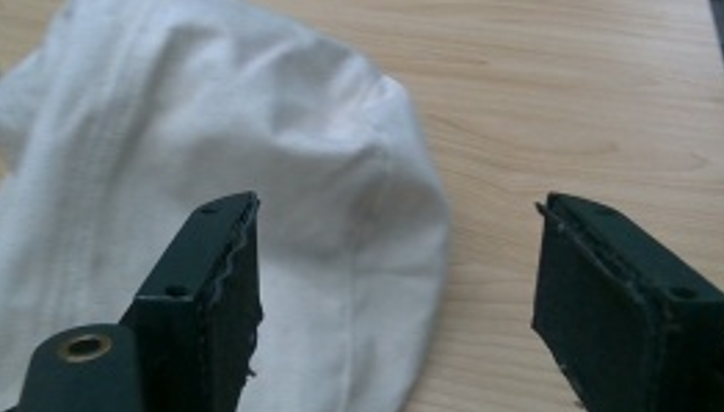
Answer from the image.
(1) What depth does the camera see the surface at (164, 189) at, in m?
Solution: The depth is 0.195 m.
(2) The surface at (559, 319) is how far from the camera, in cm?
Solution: The surface at (559, 319) sits about 9.2 cm away.
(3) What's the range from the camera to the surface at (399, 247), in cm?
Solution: Estimated at 22.8 cm.
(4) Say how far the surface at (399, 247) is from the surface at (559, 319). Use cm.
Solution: Around 13.7 cm.
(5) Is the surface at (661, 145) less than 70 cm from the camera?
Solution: Yes
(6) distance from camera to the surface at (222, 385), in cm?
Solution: Roughly 7.7 cm.
